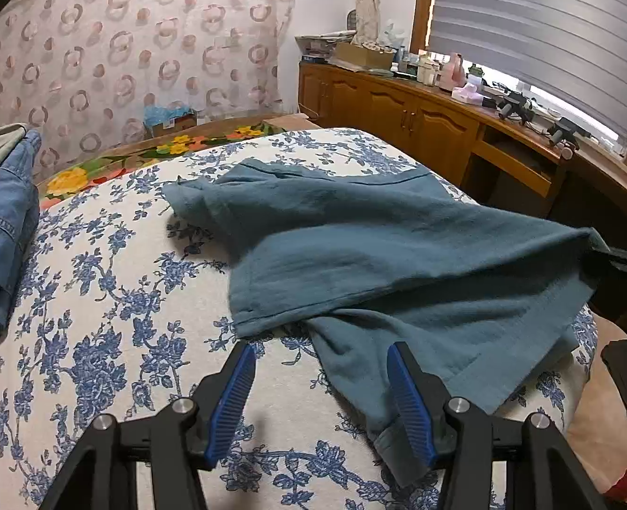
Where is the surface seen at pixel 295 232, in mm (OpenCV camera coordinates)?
(-13, -16, 204)

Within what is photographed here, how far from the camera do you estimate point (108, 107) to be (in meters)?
1.350

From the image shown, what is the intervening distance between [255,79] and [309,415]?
216.3 cm

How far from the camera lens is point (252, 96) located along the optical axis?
6.073 ft

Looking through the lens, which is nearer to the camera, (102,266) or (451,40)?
(102,266)

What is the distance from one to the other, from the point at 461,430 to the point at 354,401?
3.25 inches

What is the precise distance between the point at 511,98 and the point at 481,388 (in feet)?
4.665

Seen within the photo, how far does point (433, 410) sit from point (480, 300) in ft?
0.368

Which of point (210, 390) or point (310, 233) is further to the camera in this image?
point (310, 233)

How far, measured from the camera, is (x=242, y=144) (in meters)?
0.380

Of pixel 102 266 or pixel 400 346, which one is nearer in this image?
pixel 400 346

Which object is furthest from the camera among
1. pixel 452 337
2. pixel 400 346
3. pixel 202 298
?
pixel 202 298

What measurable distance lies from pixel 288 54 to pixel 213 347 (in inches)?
89.73

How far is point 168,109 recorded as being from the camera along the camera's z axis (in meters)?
1.580

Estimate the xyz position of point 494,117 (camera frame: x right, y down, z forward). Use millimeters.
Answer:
(783, -620, 987)

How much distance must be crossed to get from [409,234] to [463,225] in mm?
37

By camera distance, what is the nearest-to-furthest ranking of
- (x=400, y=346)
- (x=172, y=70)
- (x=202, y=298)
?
1. (x=400, y=346)
2. (x=202, y=298)
3. (x=172, y=70)

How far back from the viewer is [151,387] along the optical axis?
5.43 inches

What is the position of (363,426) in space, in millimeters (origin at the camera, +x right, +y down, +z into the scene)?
(26, 90, 132)

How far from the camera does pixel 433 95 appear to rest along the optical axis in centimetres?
114.1

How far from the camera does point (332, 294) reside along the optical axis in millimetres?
172

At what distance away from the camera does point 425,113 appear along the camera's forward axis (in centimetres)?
121.2

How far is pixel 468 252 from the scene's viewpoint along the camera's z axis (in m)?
0.164
